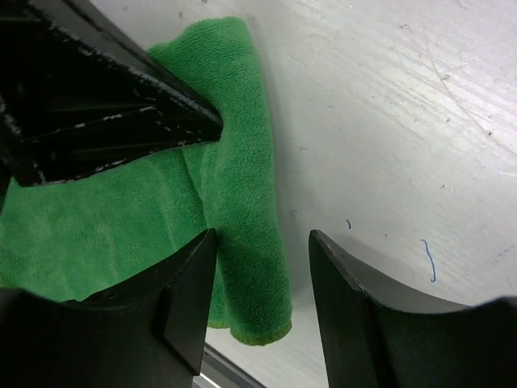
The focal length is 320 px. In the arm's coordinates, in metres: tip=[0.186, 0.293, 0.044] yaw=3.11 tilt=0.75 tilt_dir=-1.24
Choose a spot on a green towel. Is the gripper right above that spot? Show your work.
Green towel: at (74, 238)
Spot straight below the gripper: (262, 237)
Error right in the image ≈ -0.137 m
Error up in the image ≈ -0.020 m
Image right, in the arm's axes = (cos(yaw), sin(yaw)) = (cos(3.11), sin(3.11)) = (-1.000, 0.032)
Image up, in the arm's axes = (-sin(yaw), cos(yaw)) = (-0.032, -1.000)
Move = error right × image right + error up × image up = -0.137 × (-1.000, 0.032) + (-0.020) × (-0.032, -1.000) = (0.138, 0.016) m
New position = tip + move = (0.186, 0.293) + (0.138, 0.016) = (0.324, 0.309) m
Length of the move = √(0.138² + 0.016²) = 0.139 m
Lined up (within 0.02 m)? 0.139 ≥ 0.02, so no
